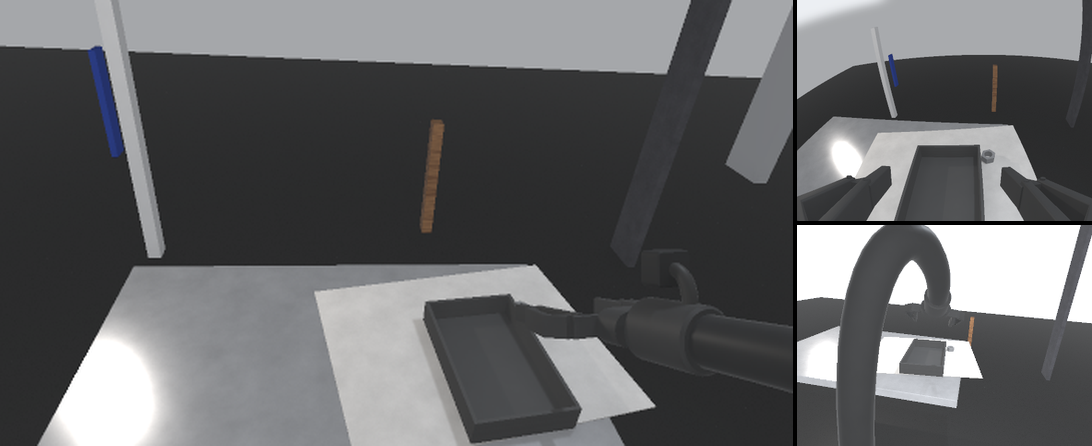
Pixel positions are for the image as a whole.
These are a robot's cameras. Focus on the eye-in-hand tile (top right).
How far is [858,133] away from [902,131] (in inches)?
7.14

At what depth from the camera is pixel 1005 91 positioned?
2248 mm

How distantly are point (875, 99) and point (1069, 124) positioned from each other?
2634 millimetres

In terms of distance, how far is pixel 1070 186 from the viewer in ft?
2.829

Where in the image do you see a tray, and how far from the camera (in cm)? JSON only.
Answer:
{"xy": [942, 192], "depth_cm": 33.5}

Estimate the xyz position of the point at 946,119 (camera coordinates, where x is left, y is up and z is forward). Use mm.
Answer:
(-18, -96, 1787)

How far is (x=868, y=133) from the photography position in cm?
56.3

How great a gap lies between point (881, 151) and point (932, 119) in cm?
134.6

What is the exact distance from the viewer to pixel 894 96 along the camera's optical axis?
246.0 cm

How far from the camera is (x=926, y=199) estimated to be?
32.2cm

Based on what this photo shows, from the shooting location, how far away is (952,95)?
2.287m

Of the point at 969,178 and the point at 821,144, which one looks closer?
the point at 969,178

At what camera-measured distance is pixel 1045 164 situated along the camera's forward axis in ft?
3.569

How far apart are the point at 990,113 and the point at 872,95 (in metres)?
1.920

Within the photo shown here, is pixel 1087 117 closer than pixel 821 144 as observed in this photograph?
No

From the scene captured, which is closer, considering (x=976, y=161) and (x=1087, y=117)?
(x=976, y=161)

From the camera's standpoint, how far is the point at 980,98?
2.122m

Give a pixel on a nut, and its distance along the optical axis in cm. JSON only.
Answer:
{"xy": [988, 154], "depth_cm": 41.4}

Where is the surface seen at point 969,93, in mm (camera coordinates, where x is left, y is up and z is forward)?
(-347, 236, 2291)
